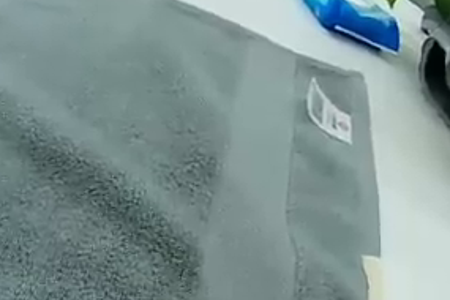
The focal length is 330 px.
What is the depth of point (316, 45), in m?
0.28
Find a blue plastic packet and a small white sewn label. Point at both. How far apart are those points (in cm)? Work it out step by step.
Blue plastic packet: at (345, 8), depth: about 30.7 cm
Small white sewn label: at (330, 119), depth: about 21.5 cm
Difference in the image plane: about 14.8 cm
Depth difference = 30.7 - 21.5 = 9.2 cm
Total distance = sqrt(difference in the image plane^2 + depth difference^2) = sqrt(14.8^2 + 9.2^2) = 17.4 cm
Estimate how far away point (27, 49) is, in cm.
15.5
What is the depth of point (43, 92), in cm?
14.3
